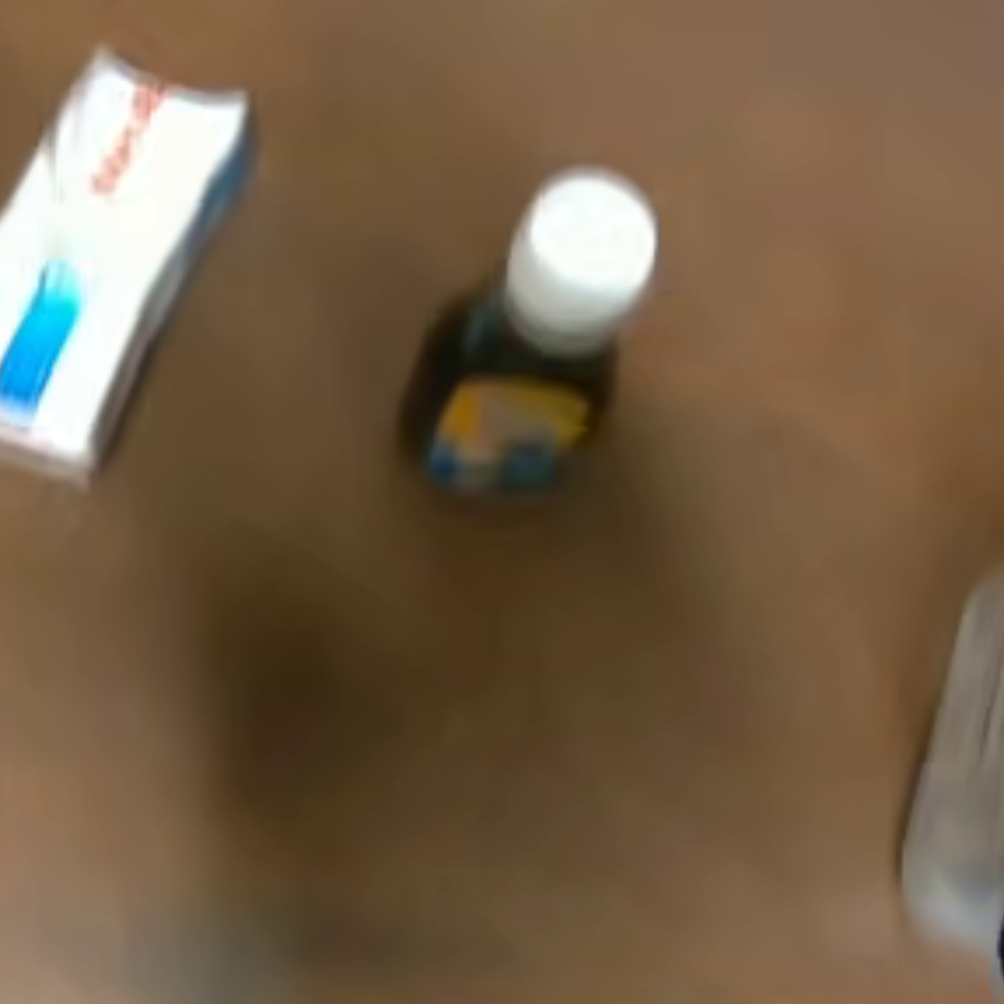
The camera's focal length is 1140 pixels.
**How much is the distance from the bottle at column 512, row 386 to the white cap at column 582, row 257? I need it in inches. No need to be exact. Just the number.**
2

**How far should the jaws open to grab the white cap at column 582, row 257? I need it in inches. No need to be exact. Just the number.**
1

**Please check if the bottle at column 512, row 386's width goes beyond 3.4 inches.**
Nope

